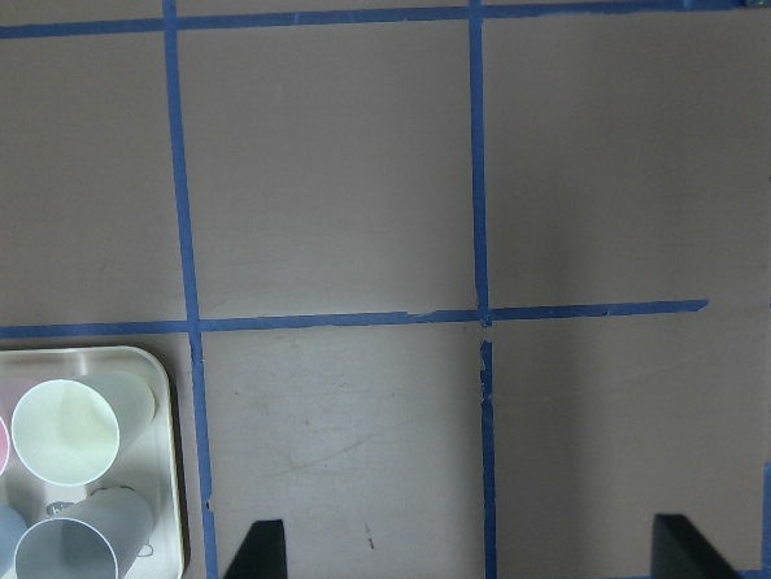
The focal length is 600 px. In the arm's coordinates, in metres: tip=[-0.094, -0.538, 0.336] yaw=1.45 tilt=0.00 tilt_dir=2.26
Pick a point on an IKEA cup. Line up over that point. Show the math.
IKEA cup: at (73, 425)
Where the gripper would land: (433, 340)
Offset right in the picture ≈ -0.287 m
Offset up in the picture ≈ -0.063 m
Picture right, in the arm's axes = (cos(yaw), sin(yaw)) = (cos(1.45), sin(1.45)) = (0.121, 0.993)
Picture up, in the arm's axes = (-sin(yaw), cos(yaw)) = (-0.993, 0.121)
Move = offset right · picture right + offset up · picture up = -0.287 · (0.121, 0.993) + (-0.063) · (-0.993, 0.121) = (0.028, -0.293) m
Goal = tip + move = (-0.094, -0.538) + (0.028, -0.293) = (-0.066, -0.831) m
Distance to move = √(0.028² + (-0.293)²) = 0.294 m
Lined up already (within 0.02 m)? 0.294 ≥ 0.02, so no
